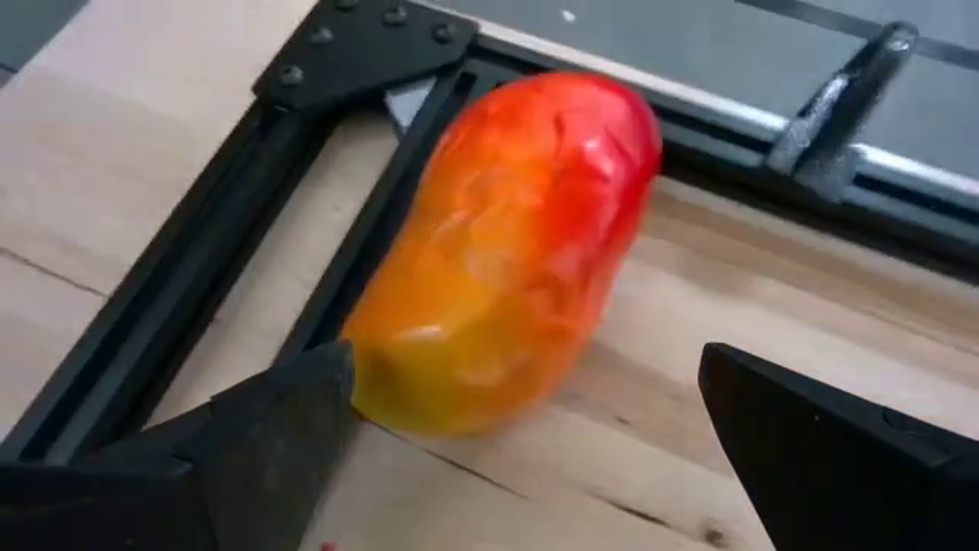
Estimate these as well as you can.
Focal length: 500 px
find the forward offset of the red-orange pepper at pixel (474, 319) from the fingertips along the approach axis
Around 1 centimetre.
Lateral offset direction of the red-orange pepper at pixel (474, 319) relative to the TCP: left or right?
Left.
